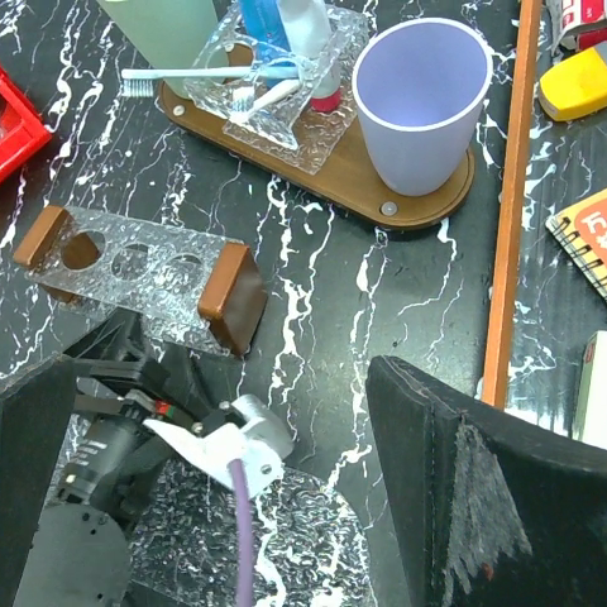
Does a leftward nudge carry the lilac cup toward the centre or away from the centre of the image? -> Toward the centre
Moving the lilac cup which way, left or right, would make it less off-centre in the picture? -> Left
